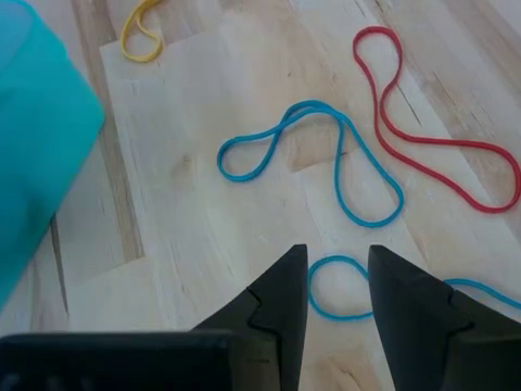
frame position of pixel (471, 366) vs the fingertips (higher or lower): Lower.
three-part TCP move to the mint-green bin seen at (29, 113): Left: 14.0 cm, up: 3.7 cm, forward: 7.0 cm.
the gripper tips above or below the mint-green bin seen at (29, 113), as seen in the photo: Below.
